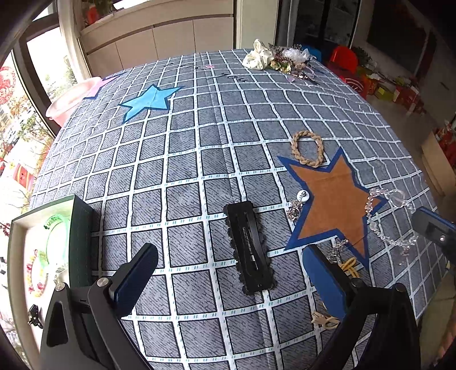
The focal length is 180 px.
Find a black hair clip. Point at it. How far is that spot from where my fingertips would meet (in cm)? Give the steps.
Where the fingertips would meet: pixel (229, 240), depth: about 13.1 cm
Black hair clip: pixel (251, 248), depth: about 14.3 cm
Forward = object depth - fingertip depth = 14.3 - 13.1 = 1.2 cm
Right of the fingertips: about 1.8 cm
Down from the fingertips: about 1.0 cm
Total distance = sqrt(forward^2 + right^2 + down^2) = sqrt(1.2^2 + 1.8^2 + 1.0^2) = 2.4 cm
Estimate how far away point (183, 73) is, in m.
0.315
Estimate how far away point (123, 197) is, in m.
0.165
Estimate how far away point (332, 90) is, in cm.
30.2
